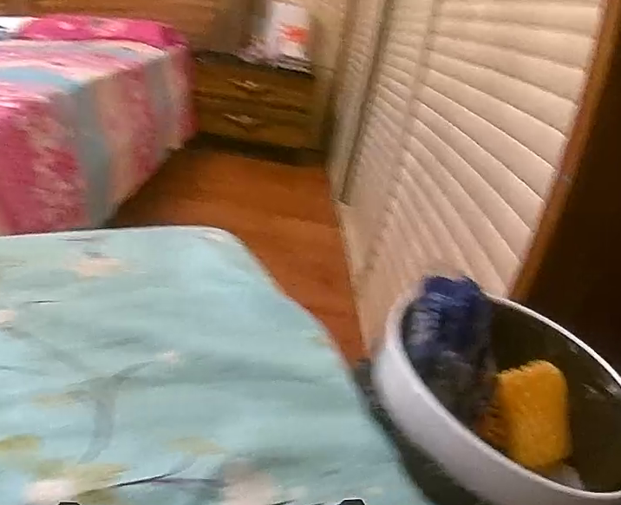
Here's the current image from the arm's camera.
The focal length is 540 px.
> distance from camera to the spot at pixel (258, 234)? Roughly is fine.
1.46 m.
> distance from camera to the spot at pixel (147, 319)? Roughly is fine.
0.34 m.
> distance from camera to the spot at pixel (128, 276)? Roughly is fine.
0.38 m.
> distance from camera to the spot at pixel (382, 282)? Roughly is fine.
1.09 m.
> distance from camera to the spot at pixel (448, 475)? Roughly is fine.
0.26 m.
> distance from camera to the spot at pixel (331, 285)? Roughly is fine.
1.31 m.
